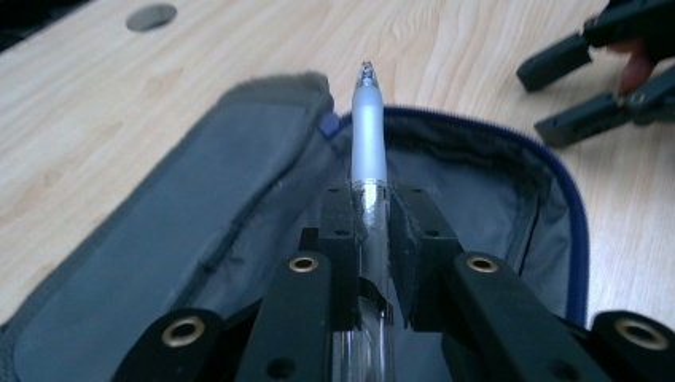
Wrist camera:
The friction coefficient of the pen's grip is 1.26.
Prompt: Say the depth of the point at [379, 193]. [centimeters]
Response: Roughly 10.7 centimetres.

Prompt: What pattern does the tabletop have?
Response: It has a light wood-grain pattern.

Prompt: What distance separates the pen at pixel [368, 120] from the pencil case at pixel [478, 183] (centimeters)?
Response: Roughly 8.9 centimetres.

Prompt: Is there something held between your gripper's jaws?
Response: Yes, there is.

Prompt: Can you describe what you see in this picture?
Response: A black gripper holds a clear pen with a pale blue grip over an open dark pouch on a light wooden table, with part of another black gripper at the upper right.

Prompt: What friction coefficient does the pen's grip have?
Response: The pen's grip has a friction coefficient of 1.26.

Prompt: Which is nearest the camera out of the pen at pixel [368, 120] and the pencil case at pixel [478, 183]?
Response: The pen.

